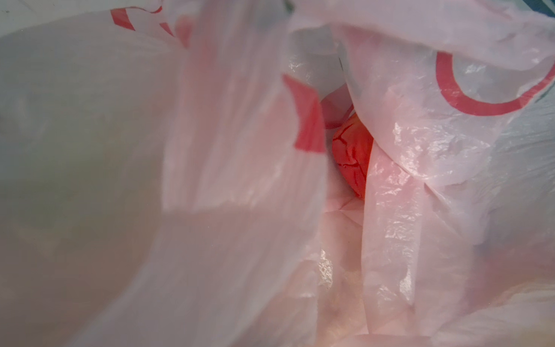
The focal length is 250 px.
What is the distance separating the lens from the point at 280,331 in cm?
8.9

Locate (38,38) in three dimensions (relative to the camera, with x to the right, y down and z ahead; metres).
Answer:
(-0.139, -0.073, 0.143)

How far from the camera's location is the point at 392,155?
151 millimetres

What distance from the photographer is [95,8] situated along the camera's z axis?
0.158 metres

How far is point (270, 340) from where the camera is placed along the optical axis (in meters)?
0.083

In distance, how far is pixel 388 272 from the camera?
15.9 centimetres

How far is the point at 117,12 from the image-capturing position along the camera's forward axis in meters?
0.163

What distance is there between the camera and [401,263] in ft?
0.518

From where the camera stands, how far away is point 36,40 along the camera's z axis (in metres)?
0.142

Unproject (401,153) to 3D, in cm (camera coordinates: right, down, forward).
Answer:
(7.1, -1.0, 15.1)

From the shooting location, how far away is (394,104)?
14.5 centimetres

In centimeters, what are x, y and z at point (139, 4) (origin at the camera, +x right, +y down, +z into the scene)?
(-9.2, -10.4, 16.9)
